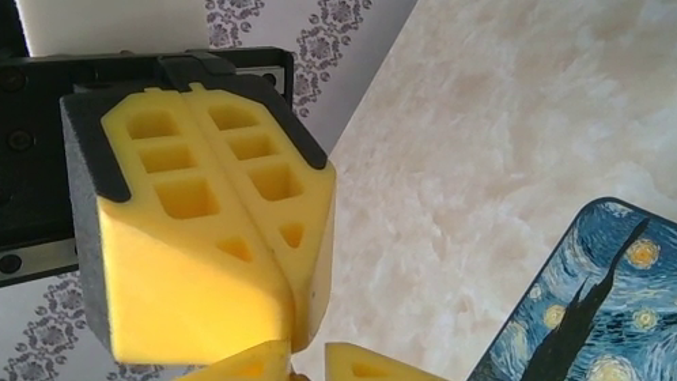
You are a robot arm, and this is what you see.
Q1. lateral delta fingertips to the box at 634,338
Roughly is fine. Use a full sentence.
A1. Seen from the wrist camera, the box at 634,338 is offset from the fingertips by 127 mm right.

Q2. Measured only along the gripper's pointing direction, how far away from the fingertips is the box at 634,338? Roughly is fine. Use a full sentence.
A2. The axial distance from the jaws to the box at 634,338 is 88 mm.

